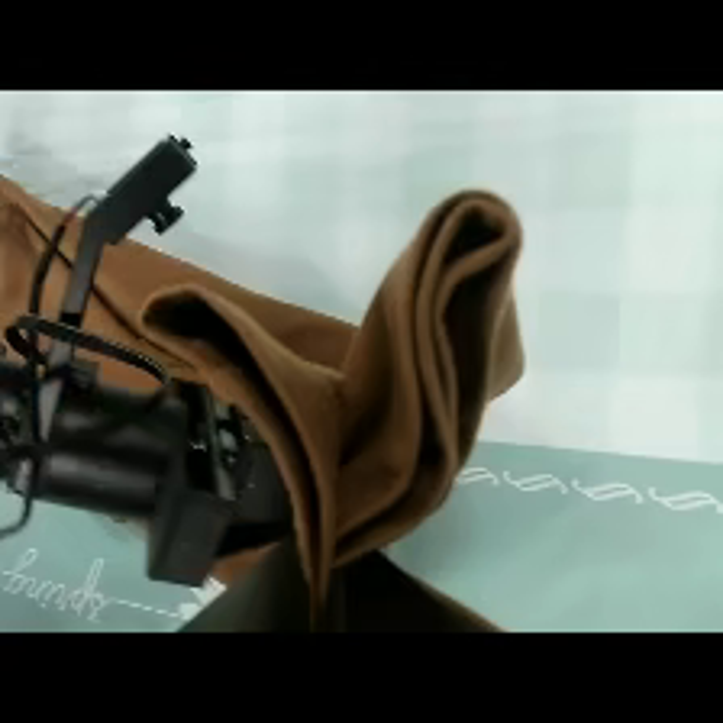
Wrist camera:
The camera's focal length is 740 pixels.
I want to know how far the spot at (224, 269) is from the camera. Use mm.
Approx. 470 mm.
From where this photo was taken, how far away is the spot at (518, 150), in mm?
Approx. 385 mm.
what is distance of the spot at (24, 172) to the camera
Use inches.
Approx. 21.4 in.
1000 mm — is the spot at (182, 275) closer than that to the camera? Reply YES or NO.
YES.
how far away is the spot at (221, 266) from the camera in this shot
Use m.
Approx. 0.471 m.
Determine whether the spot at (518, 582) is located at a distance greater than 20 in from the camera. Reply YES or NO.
NO.
